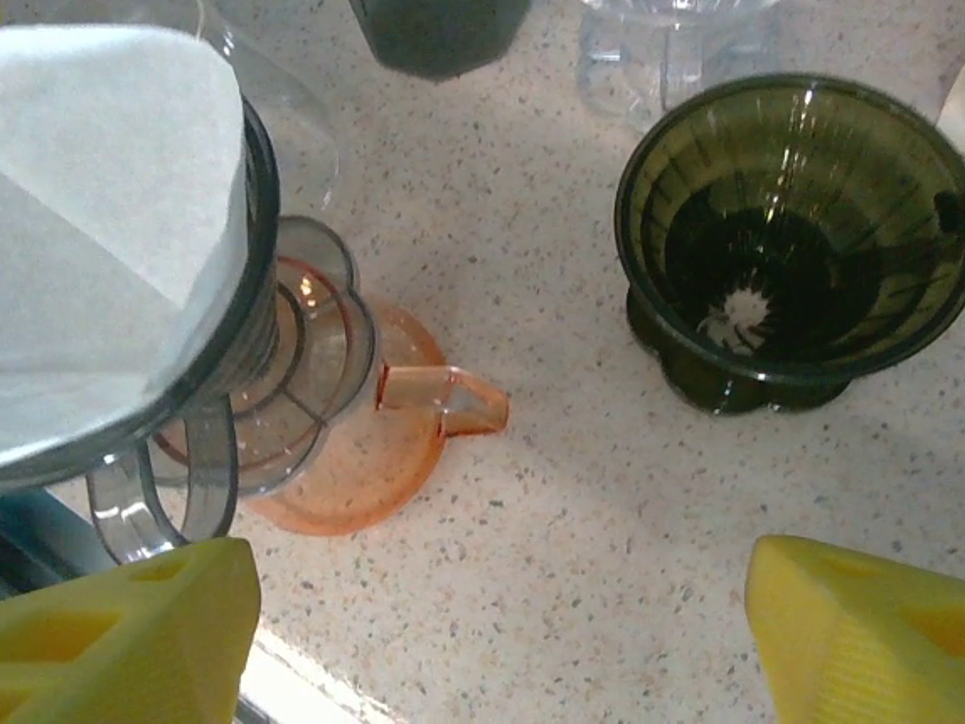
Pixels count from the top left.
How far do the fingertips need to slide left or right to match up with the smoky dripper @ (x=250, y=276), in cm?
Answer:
4.9 centimetres left, more or less.
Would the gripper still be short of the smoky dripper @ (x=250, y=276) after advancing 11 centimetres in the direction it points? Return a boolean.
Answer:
false
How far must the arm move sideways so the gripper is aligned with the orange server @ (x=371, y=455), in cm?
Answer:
5.2 centimetres left.
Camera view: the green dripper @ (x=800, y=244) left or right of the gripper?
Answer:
Easy: right.
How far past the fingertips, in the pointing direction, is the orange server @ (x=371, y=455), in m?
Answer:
Close to 0.156 metres.
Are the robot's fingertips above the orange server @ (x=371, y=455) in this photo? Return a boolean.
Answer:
False.
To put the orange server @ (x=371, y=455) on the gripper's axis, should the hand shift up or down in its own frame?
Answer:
It's down.
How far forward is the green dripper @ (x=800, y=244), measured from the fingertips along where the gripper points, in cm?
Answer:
17.3 centimetres from the fingertips.
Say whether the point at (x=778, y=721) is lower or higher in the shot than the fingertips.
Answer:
The point at (x=778, y=721) is lower in the shot.
